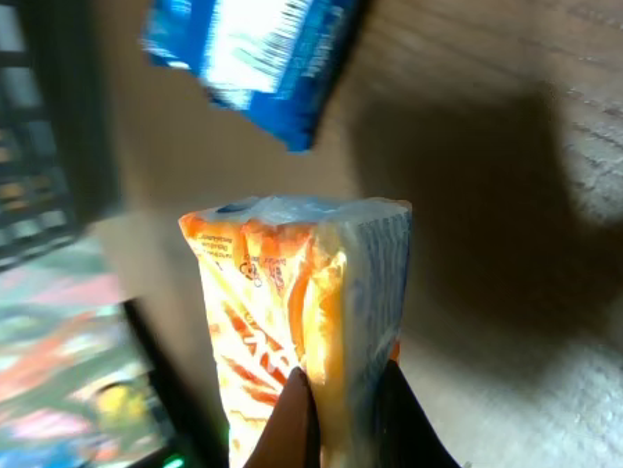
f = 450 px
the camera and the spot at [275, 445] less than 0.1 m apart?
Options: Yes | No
Yes

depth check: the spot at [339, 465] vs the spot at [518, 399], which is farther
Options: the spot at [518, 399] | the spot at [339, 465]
the spot at [518, 399]

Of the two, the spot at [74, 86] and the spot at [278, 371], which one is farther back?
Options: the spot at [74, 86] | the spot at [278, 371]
the spot at [74, 86]

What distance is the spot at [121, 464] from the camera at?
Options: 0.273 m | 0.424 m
0.424 m

